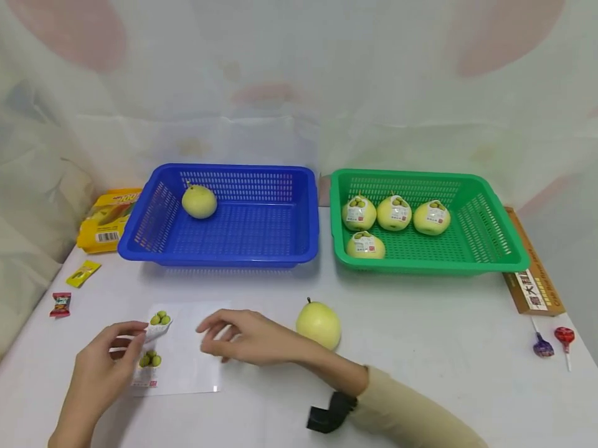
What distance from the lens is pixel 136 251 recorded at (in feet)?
1.769

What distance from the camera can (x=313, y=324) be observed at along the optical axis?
1.558ft

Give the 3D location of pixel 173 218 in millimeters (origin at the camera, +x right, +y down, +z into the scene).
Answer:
(-290, -15, 678)

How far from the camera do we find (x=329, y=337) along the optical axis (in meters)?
0.462

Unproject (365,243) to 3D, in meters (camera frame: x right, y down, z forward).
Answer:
(0.130, 0.041, 0.566)

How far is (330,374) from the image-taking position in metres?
0.370

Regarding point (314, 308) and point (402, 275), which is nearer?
point (314, 308)

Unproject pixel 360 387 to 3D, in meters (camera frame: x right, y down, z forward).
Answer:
(0.078, 0.228, 0.368)

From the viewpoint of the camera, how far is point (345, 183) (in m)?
0.675

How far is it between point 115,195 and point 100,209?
0.173 ft

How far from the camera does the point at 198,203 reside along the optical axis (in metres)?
0.643

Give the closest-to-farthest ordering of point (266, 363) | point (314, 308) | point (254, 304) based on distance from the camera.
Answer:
point (266, 363) → point (314, 308) → point (254, 304)

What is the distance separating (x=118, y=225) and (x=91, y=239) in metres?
0.059

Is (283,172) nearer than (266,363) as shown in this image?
No

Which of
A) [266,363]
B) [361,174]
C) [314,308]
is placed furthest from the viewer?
[361,174]

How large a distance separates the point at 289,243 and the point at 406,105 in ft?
1.245

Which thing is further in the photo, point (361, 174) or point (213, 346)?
point (361, 174)

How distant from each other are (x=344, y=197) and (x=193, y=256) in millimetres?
370

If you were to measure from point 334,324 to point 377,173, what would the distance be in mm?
369

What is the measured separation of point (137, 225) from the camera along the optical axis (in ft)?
1.816

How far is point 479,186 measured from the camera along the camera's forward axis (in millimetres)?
643

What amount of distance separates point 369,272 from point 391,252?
3.07 inches

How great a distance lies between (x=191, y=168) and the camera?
662 mm
